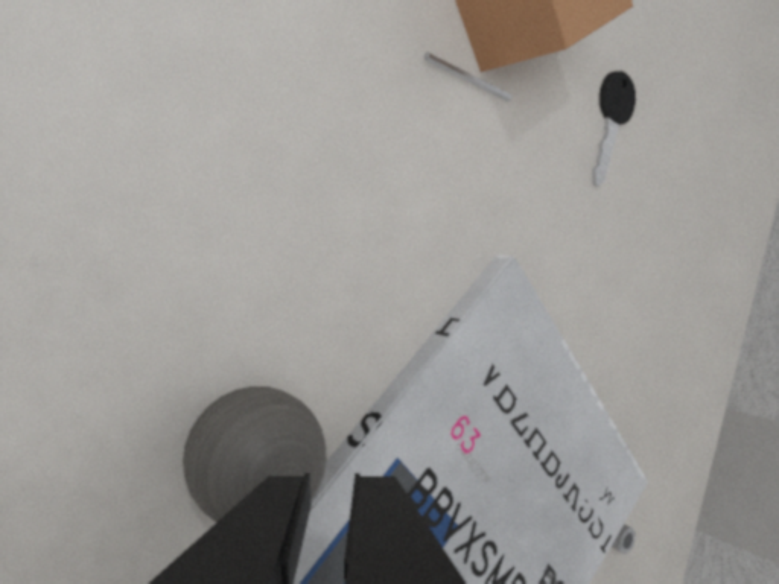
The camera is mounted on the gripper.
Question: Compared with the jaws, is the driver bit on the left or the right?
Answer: right

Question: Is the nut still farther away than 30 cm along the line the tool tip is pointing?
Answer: no

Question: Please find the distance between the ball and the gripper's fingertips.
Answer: 4.1 cm

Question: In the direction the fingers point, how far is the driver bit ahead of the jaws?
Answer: 13.2 cm

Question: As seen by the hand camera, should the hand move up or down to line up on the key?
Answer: up

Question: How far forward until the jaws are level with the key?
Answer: 18.5 cm

